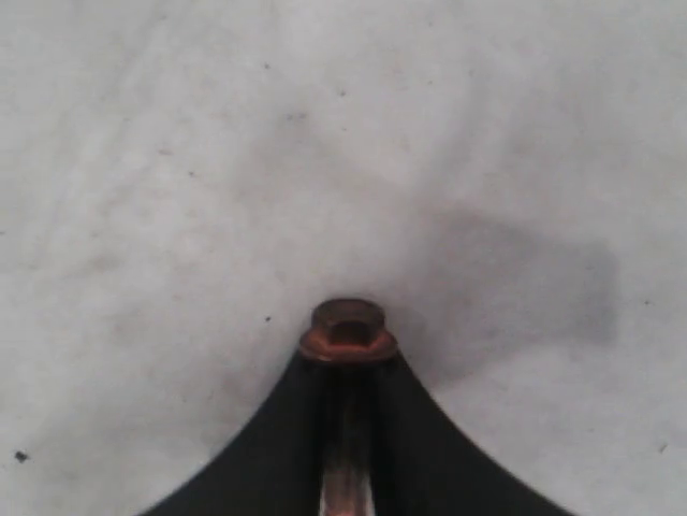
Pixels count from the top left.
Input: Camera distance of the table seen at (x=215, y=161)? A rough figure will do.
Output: Around 113 millimeters.
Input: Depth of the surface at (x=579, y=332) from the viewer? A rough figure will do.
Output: The surface at (x=579, y=332) sits about 126 millimeters away.
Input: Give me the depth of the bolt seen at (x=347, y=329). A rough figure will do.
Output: Its depth is about 109 millimeters.
